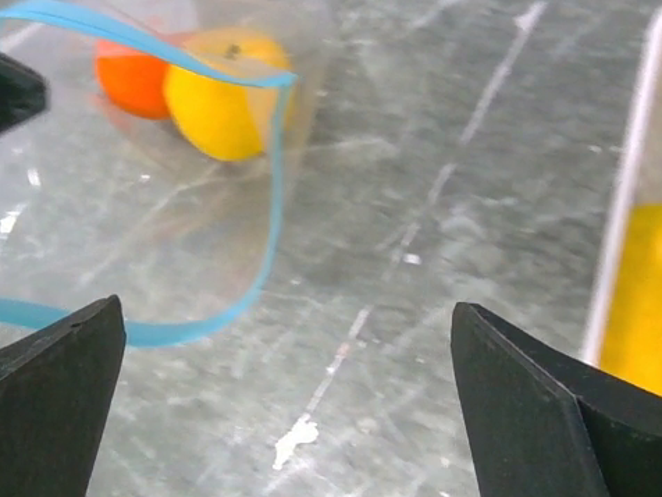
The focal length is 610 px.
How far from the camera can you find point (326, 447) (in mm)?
369

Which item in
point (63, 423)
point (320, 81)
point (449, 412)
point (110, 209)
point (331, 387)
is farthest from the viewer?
point (110, 209)

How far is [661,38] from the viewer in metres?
0.267

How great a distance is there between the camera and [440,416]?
353 mm

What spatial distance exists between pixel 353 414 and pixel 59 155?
0.990 ft

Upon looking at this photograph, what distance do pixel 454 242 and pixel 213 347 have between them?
171 millimetres

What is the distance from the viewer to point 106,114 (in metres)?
0.457

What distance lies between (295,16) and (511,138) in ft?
0.571

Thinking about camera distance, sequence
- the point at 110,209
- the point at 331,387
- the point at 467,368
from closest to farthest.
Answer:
1. the point at 467,368
2. the point at 331,387
3. the point at 110,209

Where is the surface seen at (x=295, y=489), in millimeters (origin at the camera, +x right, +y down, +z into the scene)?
(-22, 148, 371)

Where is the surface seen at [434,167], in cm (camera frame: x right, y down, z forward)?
(6.4, -5.0, 37.5)

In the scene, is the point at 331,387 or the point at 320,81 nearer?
the point at 331,387

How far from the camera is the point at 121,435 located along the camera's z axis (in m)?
0.412

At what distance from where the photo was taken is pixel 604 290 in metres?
0.259

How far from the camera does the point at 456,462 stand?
1.135ft

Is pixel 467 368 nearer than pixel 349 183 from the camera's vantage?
Yes

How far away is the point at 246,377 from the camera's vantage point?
391mm

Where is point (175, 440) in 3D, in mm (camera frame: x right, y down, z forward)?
(-104, 128, 400)

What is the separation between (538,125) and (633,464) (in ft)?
1.052

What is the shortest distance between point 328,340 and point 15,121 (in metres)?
0.223

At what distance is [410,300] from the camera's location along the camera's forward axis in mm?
367

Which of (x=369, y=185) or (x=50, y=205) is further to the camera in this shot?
(x=50, y=205)

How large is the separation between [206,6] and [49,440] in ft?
1.319
